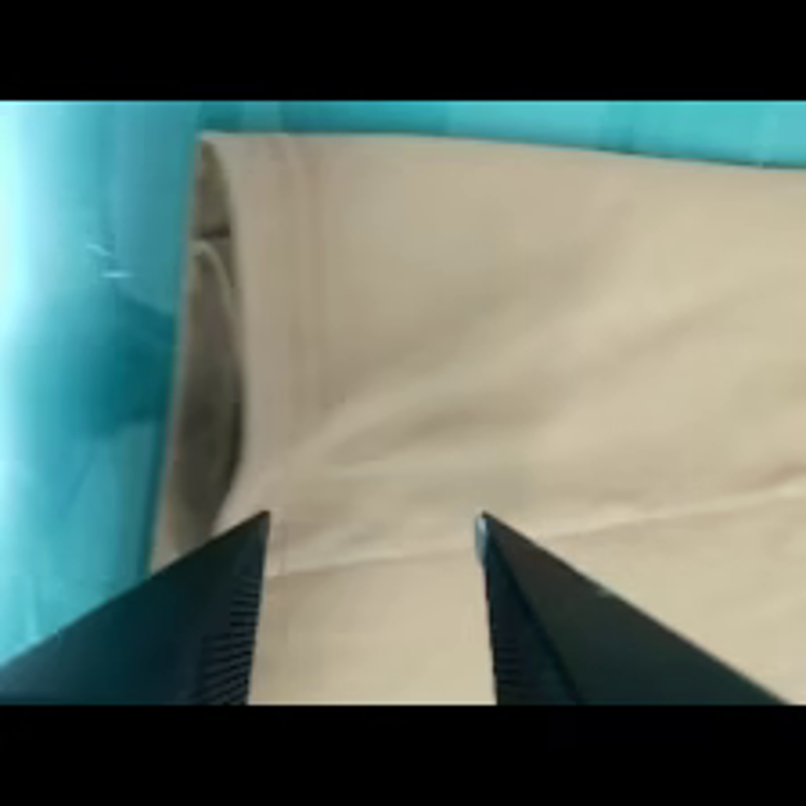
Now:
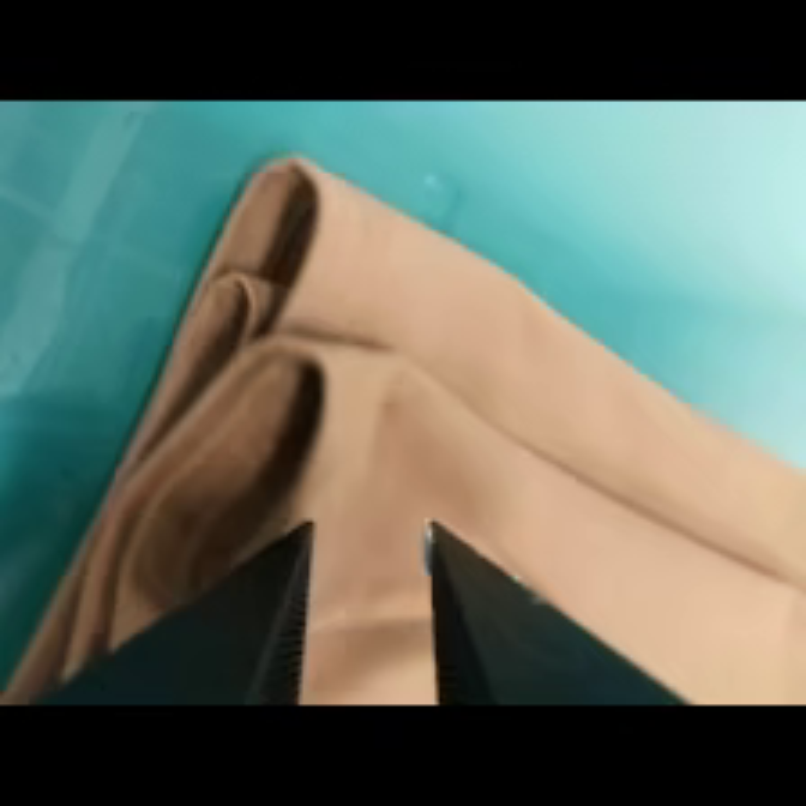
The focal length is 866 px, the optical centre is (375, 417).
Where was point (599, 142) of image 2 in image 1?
out of view
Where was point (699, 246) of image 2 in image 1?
out of view
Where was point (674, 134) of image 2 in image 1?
out of view
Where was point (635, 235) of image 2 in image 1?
out of view
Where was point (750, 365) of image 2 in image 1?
out of view
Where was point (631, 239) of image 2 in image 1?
out of view
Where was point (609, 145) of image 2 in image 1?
out of view
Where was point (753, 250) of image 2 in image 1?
out of view
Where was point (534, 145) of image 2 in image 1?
out of view
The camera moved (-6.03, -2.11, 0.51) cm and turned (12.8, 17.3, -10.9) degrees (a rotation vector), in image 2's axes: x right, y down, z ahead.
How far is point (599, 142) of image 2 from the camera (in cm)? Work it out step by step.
Same point in image 1: out of view, so can't triangulate
Estimated depth ≈ 26.8 cm
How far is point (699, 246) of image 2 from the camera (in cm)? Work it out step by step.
Same point in image 1: out of view, so can't triangulate
Estimated depth ≈ 30.1 cm
